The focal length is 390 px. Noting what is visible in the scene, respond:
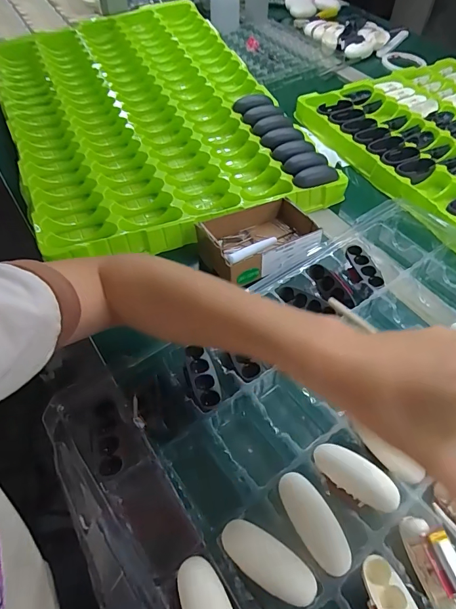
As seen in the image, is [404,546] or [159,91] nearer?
[404,546]

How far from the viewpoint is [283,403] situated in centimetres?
35.2

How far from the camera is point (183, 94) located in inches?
25.08

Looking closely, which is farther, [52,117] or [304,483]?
[52,117]

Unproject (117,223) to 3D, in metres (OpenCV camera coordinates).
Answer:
(-0.124, -0.091, 0.445)

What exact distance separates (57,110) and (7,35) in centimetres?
33.7

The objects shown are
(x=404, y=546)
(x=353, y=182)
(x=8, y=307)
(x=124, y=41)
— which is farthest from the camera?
(x=124, y=41)

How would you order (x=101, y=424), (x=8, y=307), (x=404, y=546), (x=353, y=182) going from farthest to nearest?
(x=353, y=182) > (x=101, y=424) > (x=404, y=546) > (x=8, y=307)

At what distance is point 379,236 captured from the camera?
18.33 inches

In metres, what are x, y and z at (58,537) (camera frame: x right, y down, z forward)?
(-0.208, 0.286, 0.486)

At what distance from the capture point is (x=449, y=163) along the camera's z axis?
57.7cm

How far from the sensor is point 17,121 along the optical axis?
0.59 m

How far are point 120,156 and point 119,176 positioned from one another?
0.189ft

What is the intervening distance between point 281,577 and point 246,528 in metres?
0.04

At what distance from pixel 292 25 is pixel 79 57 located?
0.54 m

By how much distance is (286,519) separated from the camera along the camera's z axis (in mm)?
265

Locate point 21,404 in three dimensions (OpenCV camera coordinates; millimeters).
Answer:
(-275, 134, 535)

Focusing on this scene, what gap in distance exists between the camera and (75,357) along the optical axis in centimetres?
52.6

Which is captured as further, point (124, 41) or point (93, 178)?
point (124, 41)

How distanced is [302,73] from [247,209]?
1.527ft

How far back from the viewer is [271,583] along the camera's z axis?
0.801 ft

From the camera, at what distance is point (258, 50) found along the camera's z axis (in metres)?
0.78

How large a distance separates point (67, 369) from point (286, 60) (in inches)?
27.33
